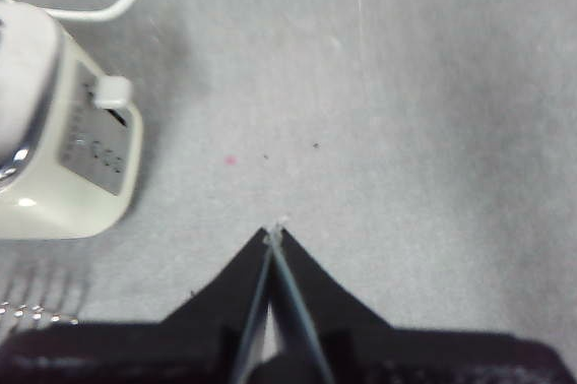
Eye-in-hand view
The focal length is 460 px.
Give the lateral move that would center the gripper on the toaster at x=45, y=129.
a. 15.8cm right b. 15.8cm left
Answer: b
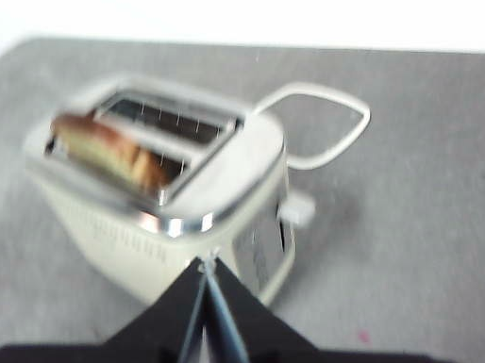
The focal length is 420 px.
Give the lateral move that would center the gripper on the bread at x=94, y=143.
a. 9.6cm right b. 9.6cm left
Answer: b
